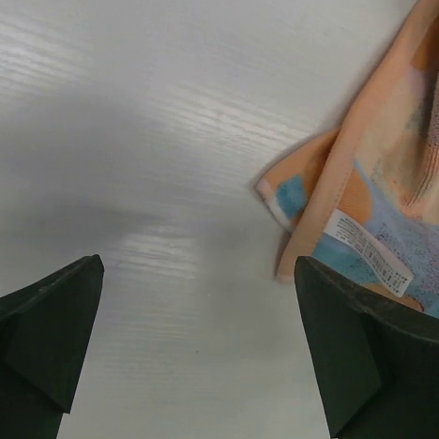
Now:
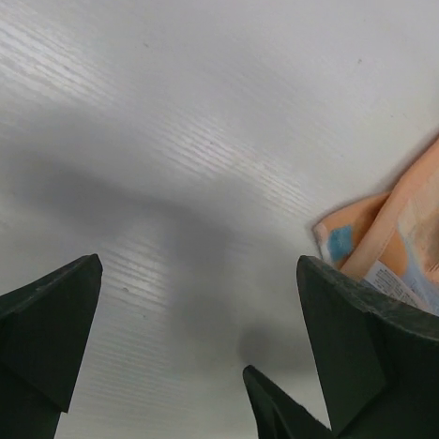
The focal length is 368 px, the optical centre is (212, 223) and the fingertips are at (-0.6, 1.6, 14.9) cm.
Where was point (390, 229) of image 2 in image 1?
[346, 170]
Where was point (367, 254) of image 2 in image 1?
[323, 205]
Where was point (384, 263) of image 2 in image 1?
[343, 210]
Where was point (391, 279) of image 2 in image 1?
[353, 228]
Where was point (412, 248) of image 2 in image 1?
[380, 184]
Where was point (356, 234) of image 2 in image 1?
[308, 184]
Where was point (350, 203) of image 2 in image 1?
[293, 149]
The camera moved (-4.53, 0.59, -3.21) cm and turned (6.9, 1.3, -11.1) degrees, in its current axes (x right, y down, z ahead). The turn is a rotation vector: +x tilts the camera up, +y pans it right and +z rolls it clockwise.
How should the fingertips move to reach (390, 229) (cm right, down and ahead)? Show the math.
Match in image 1: (346, 170)
Lens distortion: small
Without the rotation = (346, 170) rotated by (-6.9, -1.3, 11.1) degrees = (339, 240)
Parallax in x = 339 - 390 = -51 px
Pixels from centre = 339 - 212 = 127 px
Depth = (focal length · move right - pixels from centre · move ahead) / parallax = (368 · (-4.53) - 127 · (-3.21)) / (-51) = (-1667.04 - (-407.67)) / (-51) = -1259.37 / (-51) = 24.7 cm
Right of the camera = (x - centre x) · depth / focal length = (390 - 212) · 24.7 / 368 = 11.9 cm
Down from the camera = (y - centre y) · depth / focal length = (229 - 223) · 24.7 / 368 = 0.4 cm
Offset = (right, down, depth) - fingertips = (11.9, 0.4, 24.7) - (-0.6, 1.6, 14.9) = (12.5, -1.2, 9.8) cm
Would closing now pinch that exact spot? no
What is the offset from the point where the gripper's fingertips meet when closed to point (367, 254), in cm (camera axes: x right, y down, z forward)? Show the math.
Match in image 1: (323, 205)
Lens distortion: small
Without the rotation = (323, 205) rotated by (-6.9, -1.3, 11.1) degrees = (312, 270)
Parallax in x = 312 - 367 = -55 px
Pixels from centre = 312 - 212 = 100 px
Depth = (focal length · move right - pixels from centre · move ahead) / parallax = (368 · (-4.53) - 100 · (-3.21)) / (-55) = (-1667.04 - (-321)) / (-55) = -1346.04 / (-55) = 24.5 cm
Right of the camera = (x - centre x) · depth / focal length = (367 - 212) · 24.5 / 368 = 10.3 cm
Down from the camera = (y - centre y) · depth / focal length = (254 - 223) · 24.5 / 368 = 2.1 cm
Offset = (right, down, depth) - fingertips = (10.3, 2.1, 24.5) - (-0.6, 1.6, 14.9) = (10.9, 0.5, 9.6) cm
Would closing now pinch that exact spot? no
